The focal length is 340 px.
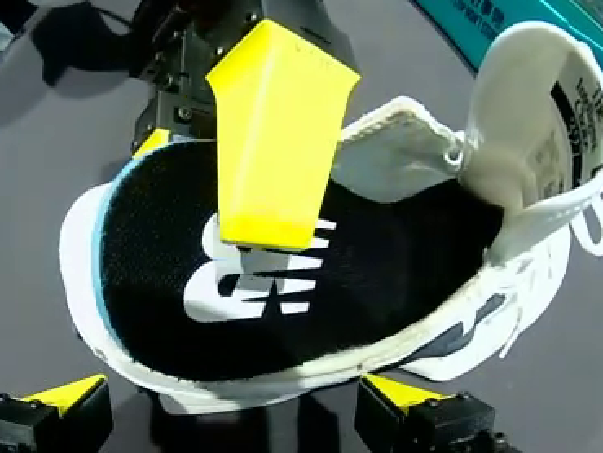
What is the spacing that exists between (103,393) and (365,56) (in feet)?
1.20

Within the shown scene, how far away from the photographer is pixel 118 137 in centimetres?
23.7

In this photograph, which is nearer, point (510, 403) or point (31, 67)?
point (510, 403)

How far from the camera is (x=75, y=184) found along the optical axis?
0.21 meters

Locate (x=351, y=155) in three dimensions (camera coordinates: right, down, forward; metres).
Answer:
(0.018, -0.025, 0.120)

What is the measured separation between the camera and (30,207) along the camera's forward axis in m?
0.20

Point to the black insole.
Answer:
(261,274)

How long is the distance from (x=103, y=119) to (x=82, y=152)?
0.04m

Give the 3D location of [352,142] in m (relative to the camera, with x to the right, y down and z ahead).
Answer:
(0.018, -0.028, 0.114)

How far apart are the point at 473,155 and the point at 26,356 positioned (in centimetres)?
25.4

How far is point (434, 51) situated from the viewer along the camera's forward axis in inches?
14.52

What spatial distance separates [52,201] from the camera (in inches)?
7.94

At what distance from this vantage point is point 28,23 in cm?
34.5

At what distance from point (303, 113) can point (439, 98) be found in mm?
301

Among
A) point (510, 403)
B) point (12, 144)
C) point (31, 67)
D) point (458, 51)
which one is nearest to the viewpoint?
point (510, 403)

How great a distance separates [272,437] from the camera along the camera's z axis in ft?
0.51

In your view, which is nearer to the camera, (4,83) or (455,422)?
(455,422)

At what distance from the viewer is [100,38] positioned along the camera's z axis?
0.31m
